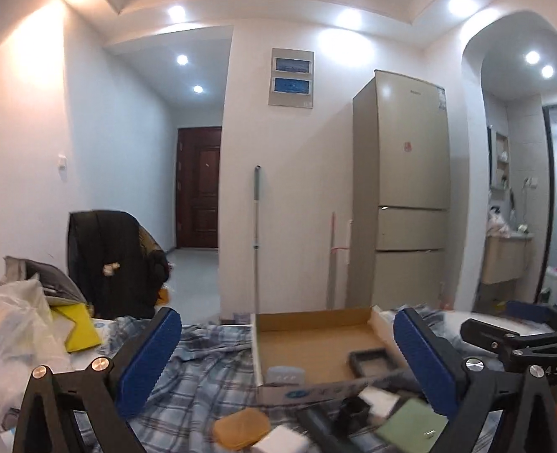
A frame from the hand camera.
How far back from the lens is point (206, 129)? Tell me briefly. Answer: Relative to the camera, point (206, 129) sits at a depth of 4.16 metres.
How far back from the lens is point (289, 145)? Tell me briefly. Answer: Relative to the camera, point (289, 145) sits at a depth of 1.75 metres.
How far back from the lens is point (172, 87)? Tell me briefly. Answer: Relative to the camera, point (172, 87) sits at a depth of 2.96 metres.
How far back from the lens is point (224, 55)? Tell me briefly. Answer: Relative to the camera, point (224, 55) sits at a depth of 2.20 metres.
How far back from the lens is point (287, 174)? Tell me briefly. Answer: Relative to the camera, point (287, 174) sits at a depth of 1.77 metres.
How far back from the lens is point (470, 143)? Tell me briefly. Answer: Relative to the camera, point (470, 143) sits at a depth of 1.39 metres.
